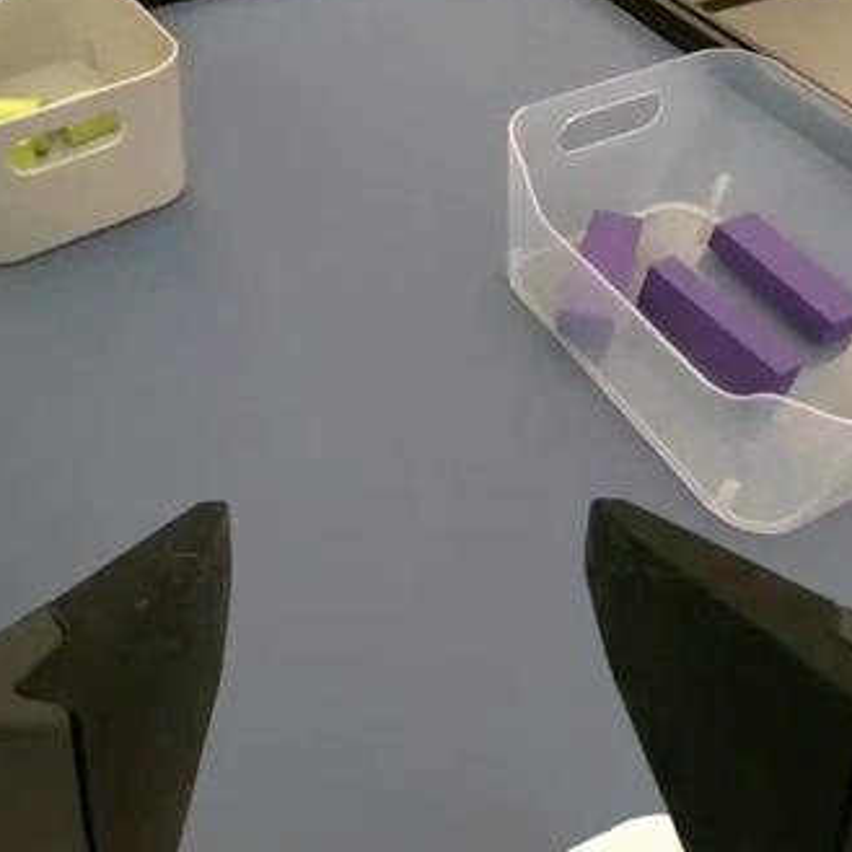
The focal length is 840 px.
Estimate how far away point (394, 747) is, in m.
0.270
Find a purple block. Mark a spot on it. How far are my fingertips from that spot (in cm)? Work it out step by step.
Where the fingertips would meet: pixel (405, 533), depth ≈ 10.9 cm
Purple block: pixel (791, 280), depth ≈ 37.2 cm
Forward = object depth - fingertip depth = 37.2 - 10.9 = 26.3 cm
Right of the fingertips ≈ 19.8 cm
Down from the fingertips ≈ -6.7 cm
Straight-line distance = sqrt(forward^2 + right^2 + down^2) = sqrt(26.3^2 + 19.8^2 + (-6.7)^2) = 33.6 cm
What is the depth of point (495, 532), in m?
0.319
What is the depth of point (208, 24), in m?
0.581
